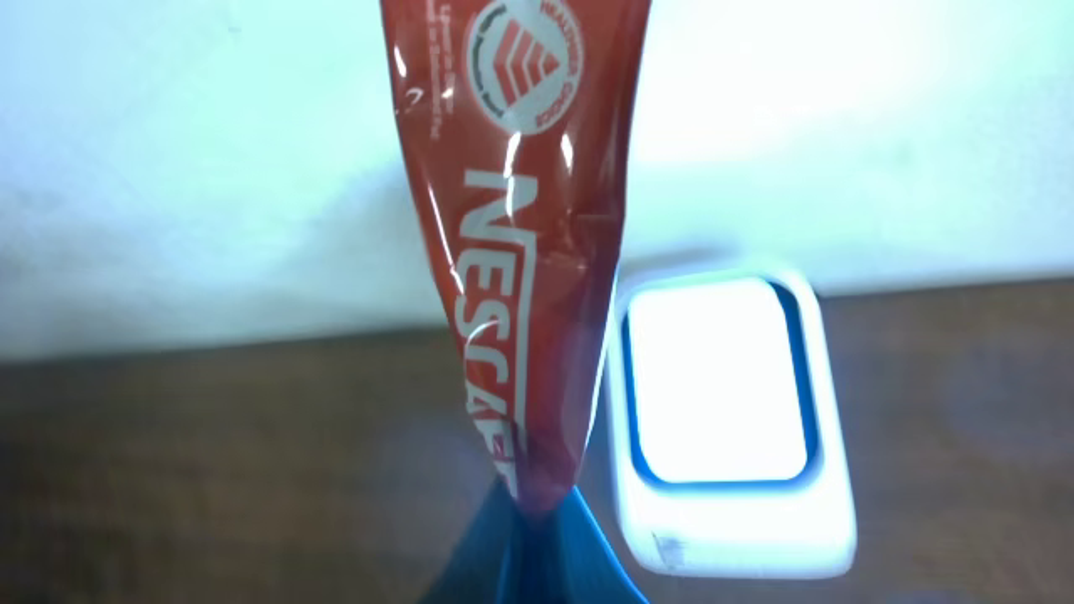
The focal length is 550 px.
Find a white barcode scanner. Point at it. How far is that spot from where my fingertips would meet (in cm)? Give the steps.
Where the fingertips would meet: at (531, 500), depth ≈ 9.5 cm
White barcode scanner: at (729, 458), depth ≈ 21.3 cm
Forward = object depth − fingertip depth = 21.3 − 9.5 = 11.8 cm
Right of the fingertips ≈ 7.7 cm
Down from the fingertips ≈ 2.7 cm
Straight-line distance = √(forward² + right² + down²) = √(11.8² + 7.7² + 2.7²) = 14.3 cm
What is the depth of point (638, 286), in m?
0.243
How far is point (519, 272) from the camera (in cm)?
7.7
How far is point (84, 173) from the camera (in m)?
0.299
